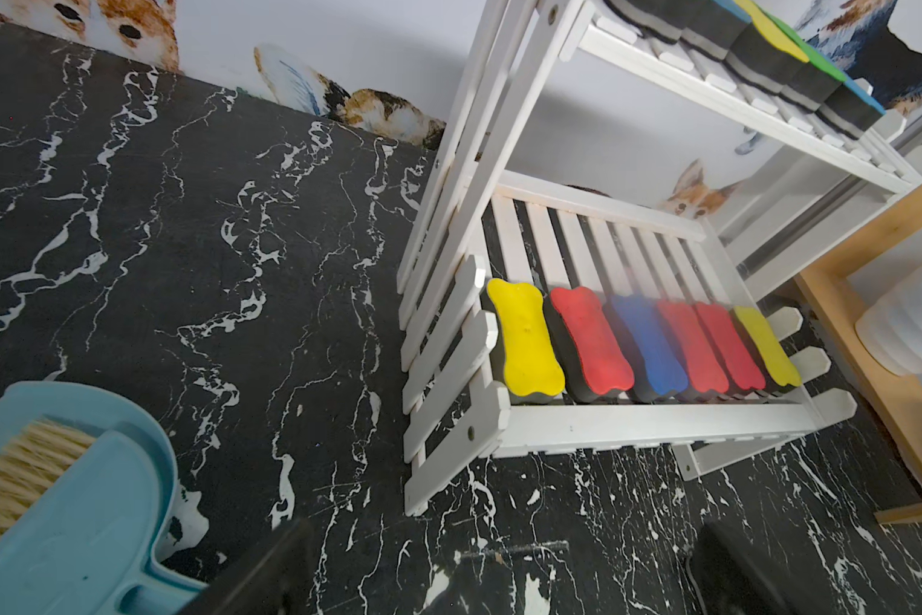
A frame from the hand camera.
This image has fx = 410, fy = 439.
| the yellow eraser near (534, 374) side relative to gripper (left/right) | right |
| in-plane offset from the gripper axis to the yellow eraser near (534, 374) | right 1.4 cm and down 3.8 cm |
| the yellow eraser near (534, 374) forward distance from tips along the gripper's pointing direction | 11.8 cm |
